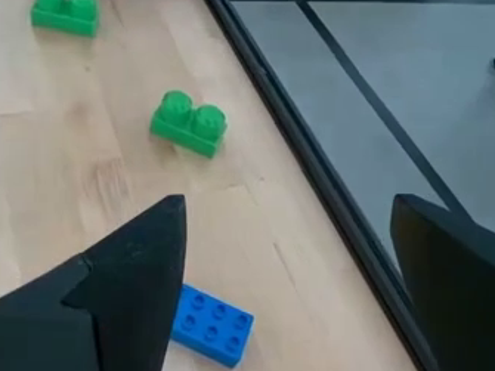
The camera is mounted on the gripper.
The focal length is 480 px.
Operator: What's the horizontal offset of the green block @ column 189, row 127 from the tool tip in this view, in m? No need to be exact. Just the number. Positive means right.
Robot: -0.06
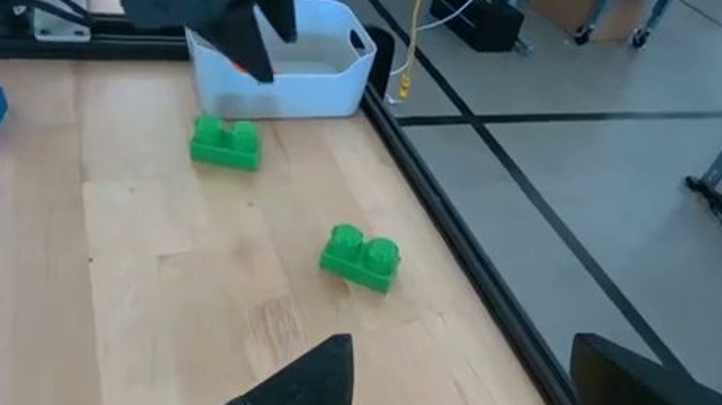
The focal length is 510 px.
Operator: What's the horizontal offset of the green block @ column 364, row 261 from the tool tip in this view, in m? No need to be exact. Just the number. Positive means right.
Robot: -0.05
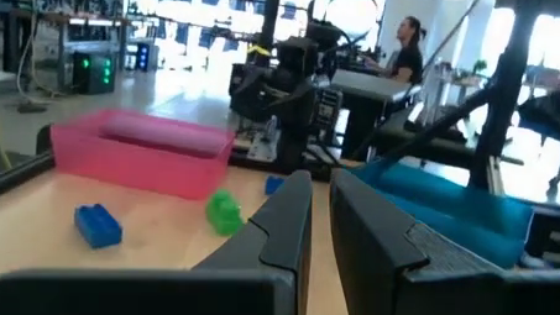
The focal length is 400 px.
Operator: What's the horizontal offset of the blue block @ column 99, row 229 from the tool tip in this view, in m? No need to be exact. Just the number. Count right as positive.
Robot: -0.21
